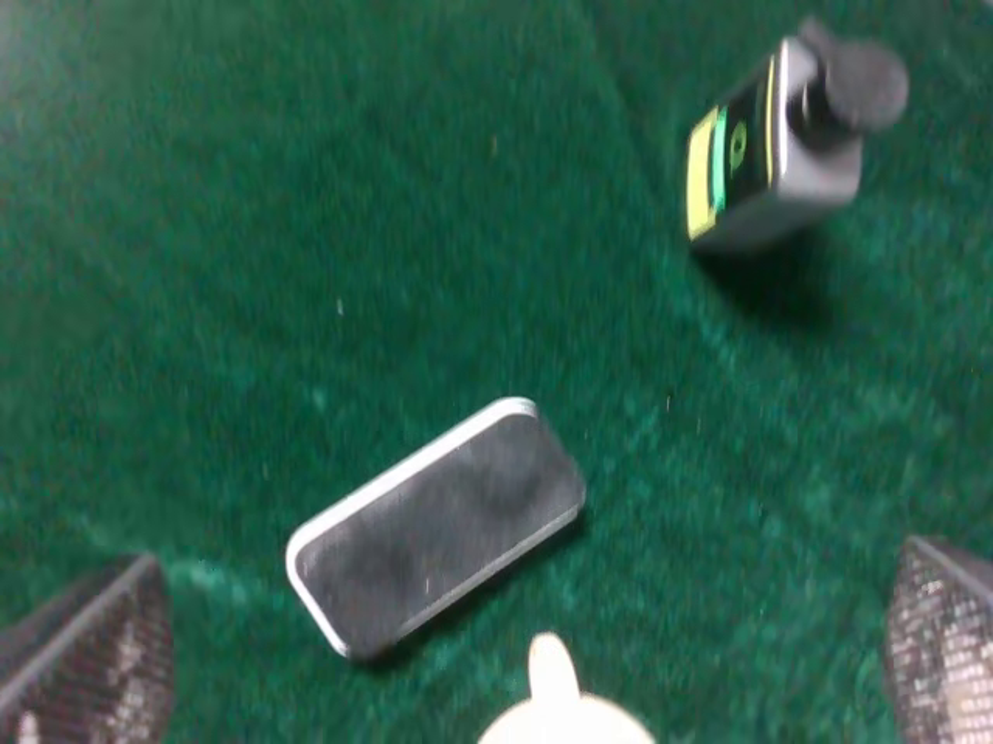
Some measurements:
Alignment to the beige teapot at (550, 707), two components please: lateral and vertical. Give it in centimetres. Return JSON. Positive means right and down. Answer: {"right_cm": 1.9, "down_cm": 19.3}
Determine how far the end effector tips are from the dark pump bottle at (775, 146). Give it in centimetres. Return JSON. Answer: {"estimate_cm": 30.0}
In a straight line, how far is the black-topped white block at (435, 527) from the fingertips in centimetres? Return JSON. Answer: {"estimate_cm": 28.0}
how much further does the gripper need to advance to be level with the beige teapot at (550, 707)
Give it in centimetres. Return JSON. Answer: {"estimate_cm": 19.9}
